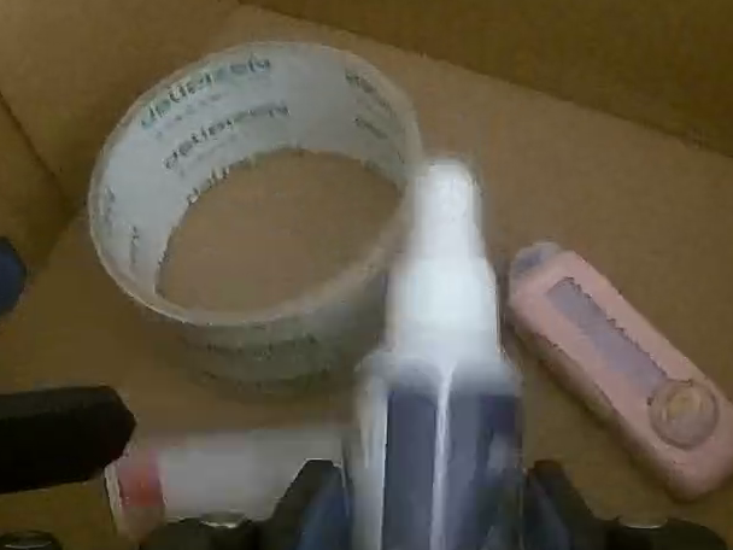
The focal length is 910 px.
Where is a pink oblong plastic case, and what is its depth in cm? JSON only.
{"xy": [627, 395], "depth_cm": 20.9}
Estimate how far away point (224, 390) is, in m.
0.23
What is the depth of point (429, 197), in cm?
16.4
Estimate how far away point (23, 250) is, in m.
0.25
